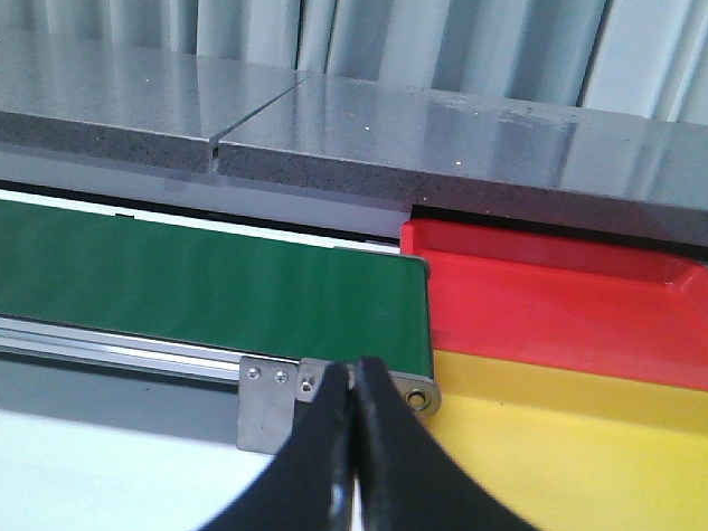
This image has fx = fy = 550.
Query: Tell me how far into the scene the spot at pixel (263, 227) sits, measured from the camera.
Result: 63.5 centimeters
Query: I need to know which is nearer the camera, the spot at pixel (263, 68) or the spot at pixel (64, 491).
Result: the spot at pixel (64, 491)
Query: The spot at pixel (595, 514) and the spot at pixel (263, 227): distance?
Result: 43.8 centimeters
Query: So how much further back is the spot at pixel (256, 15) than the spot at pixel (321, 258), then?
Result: 73.2 centimeters
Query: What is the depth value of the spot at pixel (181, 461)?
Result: 32.4 centimeters
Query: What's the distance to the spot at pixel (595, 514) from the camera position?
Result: 32.2 centimeters
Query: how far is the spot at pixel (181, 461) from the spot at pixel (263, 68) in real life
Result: 91.3 centimeters
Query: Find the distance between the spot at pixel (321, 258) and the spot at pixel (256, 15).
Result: 91.7 centimeters
